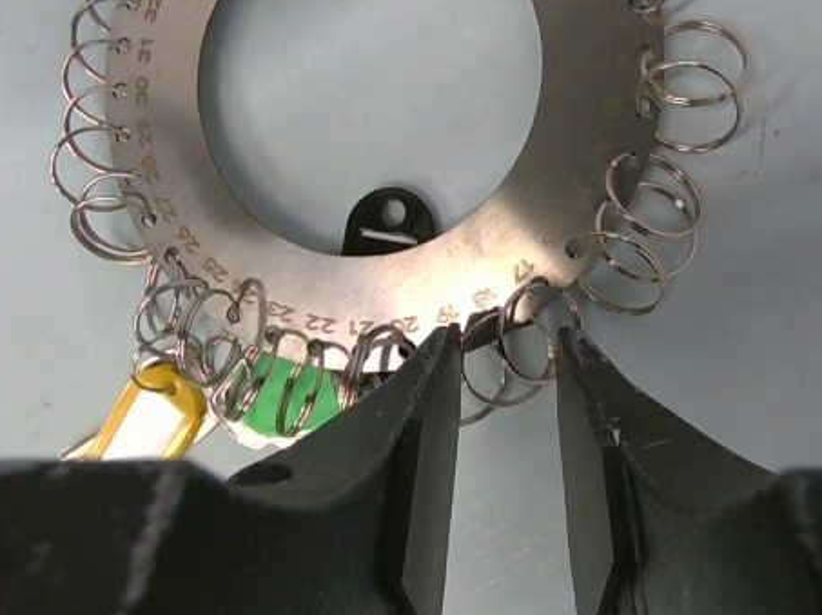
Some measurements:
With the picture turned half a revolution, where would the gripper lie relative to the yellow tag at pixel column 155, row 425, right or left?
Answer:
left
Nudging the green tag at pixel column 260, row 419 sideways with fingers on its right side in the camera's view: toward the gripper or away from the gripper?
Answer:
away from the gripper
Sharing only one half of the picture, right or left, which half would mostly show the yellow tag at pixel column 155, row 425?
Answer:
left
